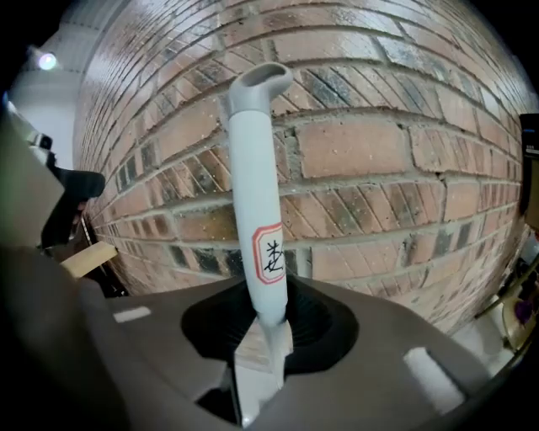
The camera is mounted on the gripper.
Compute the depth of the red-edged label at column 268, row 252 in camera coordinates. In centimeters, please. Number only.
6.5
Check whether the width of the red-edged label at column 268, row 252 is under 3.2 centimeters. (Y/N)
Y
